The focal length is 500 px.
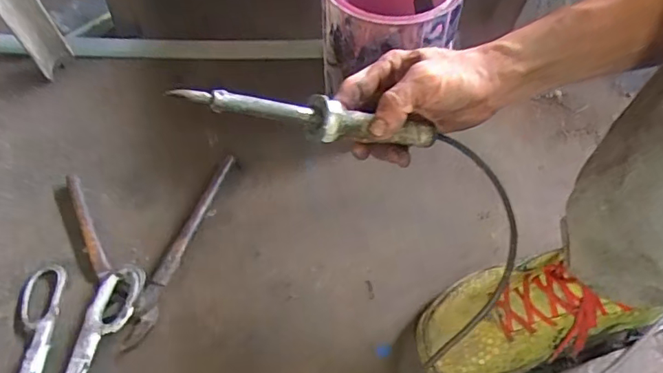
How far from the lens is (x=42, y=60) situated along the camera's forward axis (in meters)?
0.716

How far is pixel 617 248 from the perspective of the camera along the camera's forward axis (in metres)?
0.407

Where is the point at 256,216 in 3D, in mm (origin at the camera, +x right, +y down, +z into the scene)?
(-91, 36, 611)

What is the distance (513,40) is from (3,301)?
0.589 meters

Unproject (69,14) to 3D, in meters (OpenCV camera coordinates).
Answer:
(-0.424, -0.277, 0.802)

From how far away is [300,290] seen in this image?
0.568 m

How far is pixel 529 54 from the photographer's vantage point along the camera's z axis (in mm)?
373

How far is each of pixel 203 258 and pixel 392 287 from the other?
0.218 metres

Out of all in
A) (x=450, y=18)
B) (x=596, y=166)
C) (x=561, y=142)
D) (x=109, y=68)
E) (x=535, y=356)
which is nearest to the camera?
(x=596, y=166)

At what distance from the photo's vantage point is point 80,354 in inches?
20.08

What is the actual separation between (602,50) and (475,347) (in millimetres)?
282

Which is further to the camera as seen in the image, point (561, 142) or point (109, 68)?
point (109, 68)

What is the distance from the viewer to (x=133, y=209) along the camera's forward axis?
635 mm

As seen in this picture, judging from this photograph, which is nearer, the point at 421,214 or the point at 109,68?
the point at 421,214

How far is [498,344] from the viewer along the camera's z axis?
0.477 m

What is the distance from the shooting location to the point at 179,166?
0.682 meters

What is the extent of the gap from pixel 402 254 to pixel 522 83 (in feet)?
0.872

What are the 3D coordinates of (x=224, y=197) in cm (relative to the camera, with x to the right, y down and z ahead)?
(-13.4, 1.4, 62.9)

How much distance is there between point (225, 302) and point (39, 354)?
192 mm

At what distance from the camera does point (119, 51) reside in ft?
2.477

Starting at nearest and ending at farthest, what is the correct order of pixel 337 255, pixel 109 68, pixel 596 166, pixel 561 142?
1. pixel 596 166
2. pixel 337 255
3. pixel 561 142
4. pixel 109 68

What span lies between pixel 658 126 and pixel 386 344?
1.096 ft
